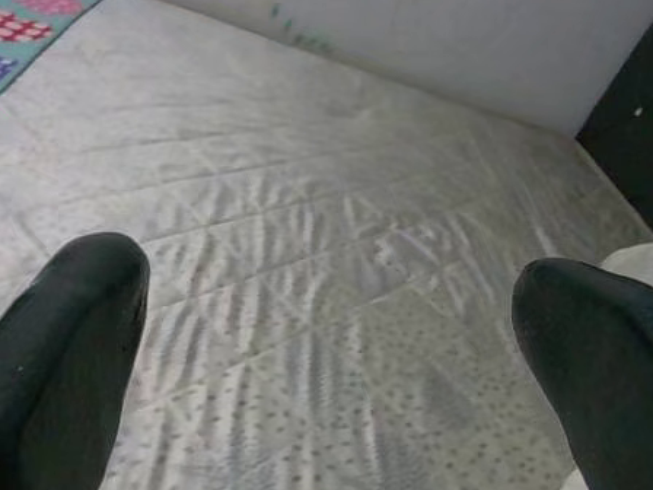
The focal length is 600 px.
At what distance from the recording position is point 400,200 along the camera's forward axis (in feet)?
3.275

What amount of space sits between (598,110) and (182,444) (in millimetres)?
1403

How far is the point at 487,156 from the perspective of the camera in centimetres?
129.2

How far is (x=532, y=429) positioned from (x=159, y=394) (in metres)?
0.422

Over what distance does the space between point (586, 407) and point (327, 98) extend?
119.3 cm

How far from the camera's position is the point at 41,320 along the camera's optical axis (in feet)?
0.230

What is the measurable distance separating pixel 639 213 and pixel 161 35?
1090 mm

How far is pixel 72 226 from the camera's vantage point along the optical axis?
26.15 inches

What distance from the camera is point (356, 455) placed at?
22.23 inches

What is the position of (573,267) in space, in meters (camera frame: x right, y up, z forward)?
(0.040, -0.004, 0.098)

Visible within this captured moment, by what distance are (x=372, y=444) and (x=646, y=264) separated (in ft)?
1.975

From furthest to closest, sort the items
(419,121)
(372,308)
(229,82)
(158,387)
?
(419,121) → (229,82) → (372,308) → (158,387)

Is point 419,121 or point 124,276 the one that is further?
point 419,121

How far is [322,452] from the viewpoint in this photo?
0.553 meters

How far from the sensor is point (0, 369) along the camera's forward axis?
0.062 metres

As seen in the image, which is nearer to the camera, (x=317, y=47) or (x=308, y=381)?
(x=308, y=381)

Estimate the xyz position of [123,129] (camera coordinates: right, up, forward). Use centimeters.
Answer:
(-30.0, 17.1, 86.2)

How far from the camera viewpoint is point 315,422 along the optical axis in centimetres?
57.7

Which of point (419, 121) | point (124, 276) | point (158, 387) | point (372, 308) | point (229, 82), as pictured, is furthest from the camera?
point (419, 121)

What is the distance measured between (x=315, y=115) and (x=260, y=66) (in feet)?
0.648

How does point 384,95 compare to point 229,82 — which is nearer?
point 229,82

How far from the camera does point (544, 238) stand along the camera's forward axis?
1.090m

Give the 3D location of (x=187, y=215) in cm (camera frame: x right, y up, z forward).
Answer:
(-17.9, 3.8, 75.7)
